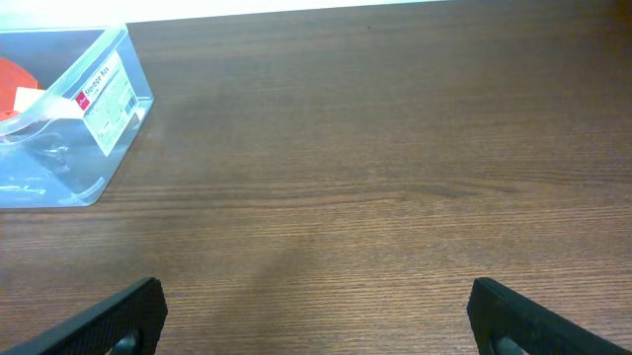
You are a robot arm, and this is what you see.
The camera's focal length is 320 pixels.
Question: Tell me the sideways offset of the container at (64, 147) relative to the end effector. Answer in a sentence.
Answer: That's 18.9 cm left.

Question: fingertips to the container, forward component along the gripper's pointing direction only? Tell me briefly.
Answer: 15.4 cm more.

